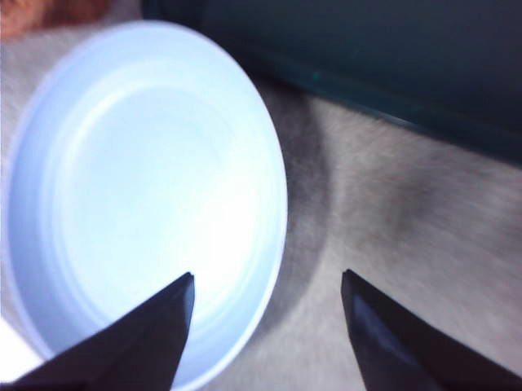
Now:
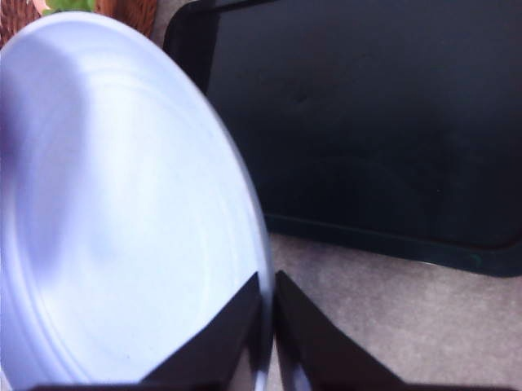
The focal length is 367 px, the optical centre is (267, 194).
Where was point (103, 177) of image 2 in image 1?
out of view
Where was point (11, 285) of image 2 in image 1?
out of view
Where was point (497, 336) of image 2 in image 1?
out of view
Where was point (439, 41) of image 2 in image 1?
out of view
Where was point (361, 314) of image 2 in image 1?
[399, 206]
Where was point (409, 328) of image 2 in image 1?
[455, 231]
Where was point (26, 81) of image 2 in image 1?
out of view
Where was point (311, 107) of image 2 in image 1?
out of view
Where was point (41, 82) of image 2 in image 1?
out of view
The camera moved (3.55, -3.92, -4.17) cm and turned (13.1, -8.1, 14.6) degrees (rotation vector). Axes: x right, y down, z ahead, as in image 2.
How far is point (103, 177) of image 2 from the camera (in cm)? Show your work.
Match in image 1: out of view, so can't triangulate
Depth ≈ 16.7 cm
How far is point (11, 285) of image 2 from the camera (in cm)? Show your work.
Match in image 1: out of view, so can't triangulate
Depth ≈ 19.2 cm
